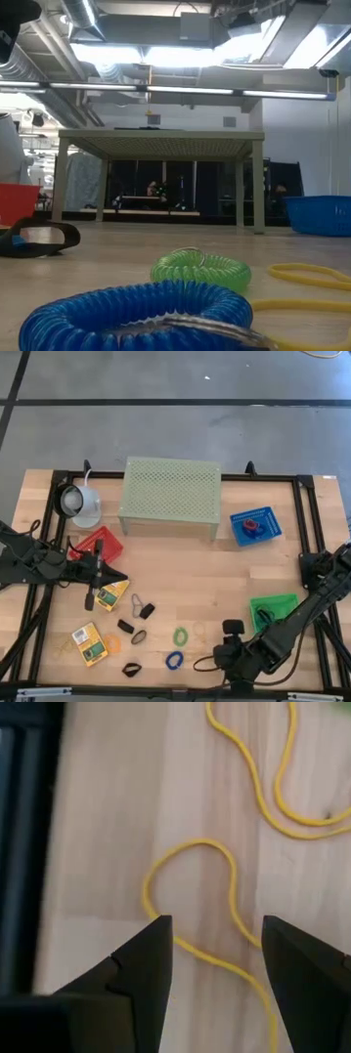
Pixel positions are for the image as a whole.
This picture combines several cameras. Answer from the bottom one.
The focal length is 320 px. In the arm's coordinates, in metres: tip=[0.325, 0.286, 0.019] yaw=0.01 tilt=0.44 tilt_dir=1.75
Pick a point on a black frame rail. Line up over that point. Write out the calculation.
Black frame rail: pixel (18, 848)
Where the gripper would land: (220, 924)
Error right in the image ≈ -0.088 m
Error up in the image ≈ 0.032 m
Image right, in the arm's axes = (cos(yaw), sin(yaw)) = (cos(0.01), sin(0.01)) = (1.000, 0.010)
Image up, in the arm's axes = (-sin(yaw), cos(yaw)) = (-0.010, 1.000)
Move = error right × image right + error up × image up = -0.088 × (1.000, 0.010) + 0.032 × (-0.010, 1.000) = (-0.088, 0.031) m
New position = tip + move = (0.325, 0.286) + (-0.088, 0.031) = (0.237, 0.317) m
Length of the move = √((-0.088)² + 0.031²) = 0.093 m
Already lined up (within 0.02 m)? 0.093 ≥ 0.02, so no
